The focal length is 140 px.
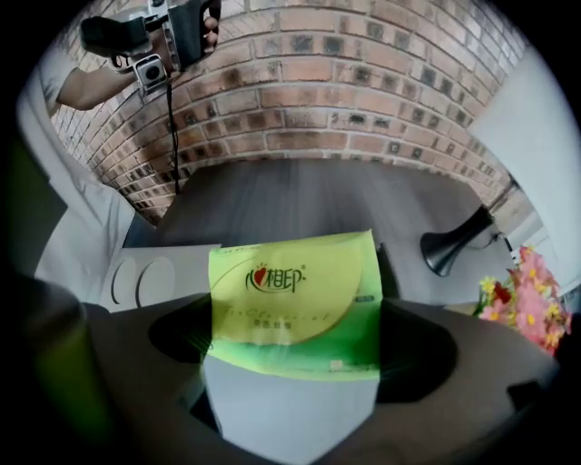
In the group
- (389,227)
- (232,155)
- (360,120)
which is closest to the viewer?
(389,227)

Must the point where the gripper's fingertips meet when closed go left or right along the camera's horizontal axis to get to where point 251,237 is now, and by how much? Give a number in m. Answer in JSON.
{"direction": "left", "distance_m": 0.067}

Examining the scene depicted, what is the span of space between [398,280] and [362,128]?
15.64 inches

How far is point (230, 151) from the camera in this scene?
389mm

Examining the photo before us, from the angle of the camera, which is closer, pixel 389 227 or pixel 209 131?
pixel 389 227

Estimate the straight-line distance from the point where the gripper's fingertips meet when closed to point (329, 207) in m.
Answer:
0.22

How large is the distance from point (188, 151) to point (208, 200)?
246 mm

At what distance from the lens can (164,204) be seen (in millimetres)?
581

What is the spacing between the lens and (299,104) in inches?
10.93

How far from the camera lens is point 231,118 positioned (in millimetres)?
301

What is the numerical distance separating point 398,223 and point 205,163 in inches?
23.89

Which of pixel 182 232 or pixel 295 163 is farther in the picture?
pixel 295 163

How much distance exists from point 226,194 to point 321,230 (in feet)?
0.82

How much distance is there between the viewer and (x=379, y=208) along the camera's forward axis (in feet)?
0.91

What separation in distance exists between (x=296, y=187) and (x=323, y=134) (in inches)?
7.58

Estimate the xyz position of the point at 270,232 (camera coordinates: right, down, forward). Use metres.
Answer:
(-0.038, 0.003, 0.254)

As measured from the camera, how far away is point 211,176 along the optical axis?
1.251 feet

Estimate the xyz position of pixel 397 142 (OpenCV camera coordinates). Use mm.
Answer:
(335, -279, 324)

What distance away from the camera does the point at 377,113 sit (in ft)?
0.88

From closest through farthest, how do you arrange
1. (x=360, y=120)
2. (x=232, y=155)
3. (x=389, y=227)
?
(x=389, y=227), (x=360, y=120), (x=232, y=155)

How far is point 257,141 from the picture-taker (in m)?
0.36

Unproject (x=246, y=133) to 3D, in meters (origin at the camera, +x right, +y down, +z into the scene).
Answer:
(-0.132, -0.284, 0.344)

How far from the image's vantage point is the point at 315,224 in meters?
0.26

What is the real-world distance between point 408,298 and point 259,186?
1.280 feet

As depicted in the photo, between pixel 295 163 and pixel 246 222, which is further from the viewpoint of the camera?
pixel 295 163

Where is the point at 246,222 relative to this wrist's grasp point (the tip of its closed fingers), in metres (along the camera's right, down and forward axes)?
(-0.084, -0.068, 0.163)
